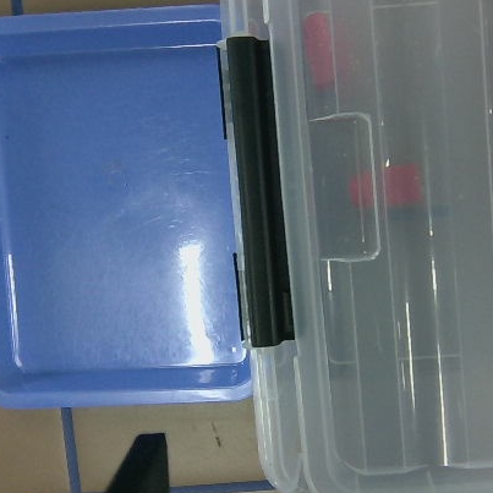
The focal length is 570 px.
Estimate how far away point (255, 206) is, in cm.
32.8
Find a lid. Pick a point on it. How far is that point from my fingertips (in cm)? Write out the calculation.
Where the fingertips would meet: pixel (344, 438), depth ≈ 16.0 cm
Lid: pixel (89, 146), depth ≈ 50.3 cm
Ahead = object depth − fingertip depth = 50.3 − 16.0 = 34.3 cm
Right of the fingertips ≈ -20.1 cm
Down from the fingertips ≈ -13.5 cm
Total distance = √(ahead² + right² + down²) = √(34.3² + (-20.1)² + (-13.5)²) = 42.0 cm
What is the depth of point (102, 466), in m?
0.52
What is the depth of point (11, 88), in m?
0.50
